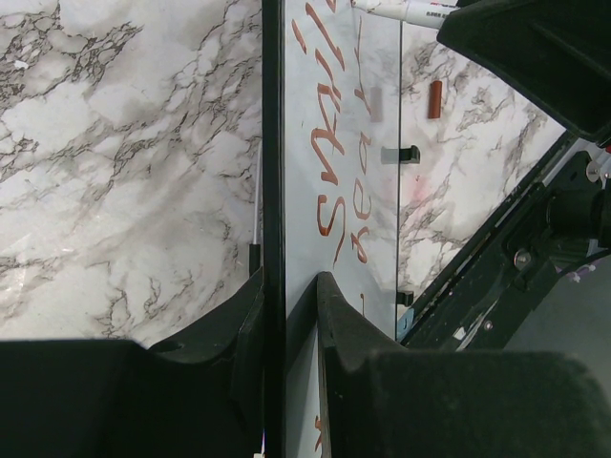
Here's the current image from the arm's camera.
Q1. Find the distance between the point at x=442, y=140 and the point at x=259, y=114.
[A] 0.384 metres
[B] 0.123 metres
[C] 0.070 metres
[D] 0.217 metres
A1. [D]

Q2. camera to the point at x=595, y=153 distance pls
[A] 0.357 metres
[B] 0.527 metres
A2. [B]

Q3. What's the camera's distance to the point at x=472, y=216?
[A] 0.292 metres
[B] 0.188 metres
[C] 0.454 metres
A3. [C]

Q4. What's the distance to the point at x=442, y=140 from the camera position?
[A] 0.673 metres
[B] 0.428 metres
[C] 0.272 metres
A4. [B]

Q5. Of the two, the point at x=223, y=329 and the point at x=259, y=114, which one is farther back?
[A] the point at x=223, y=329
[B] the point at x=259, y=114
A5. [B]

Q6. What depth does the camera see the point at x=537, y=309 at?
[A] 0.762 metres
[B] 0.507 metres
[C] 0.337 metres
A6. [B]

